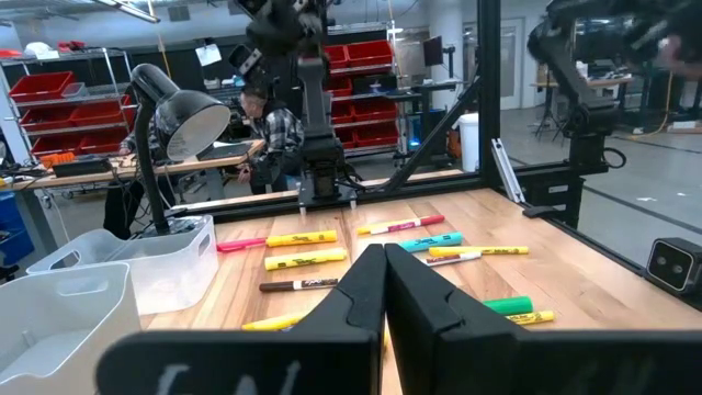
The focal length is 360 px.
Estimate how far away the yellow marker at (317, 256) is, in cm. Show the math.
Real size ≈ 12.0 cm
Endpoints: (266, 264), (346, 252)
Apparent size = sqrt((346 - 266)^2 + (264 - 252)^2) = 81 px
Distance from the camera = focal length * real size / apparent size = 360 * 12.0 / 81 = 53.3 cm
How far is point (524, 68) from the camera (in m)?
5.103
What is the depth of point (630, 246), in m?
2.160
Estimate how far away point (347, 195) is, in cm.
76.0
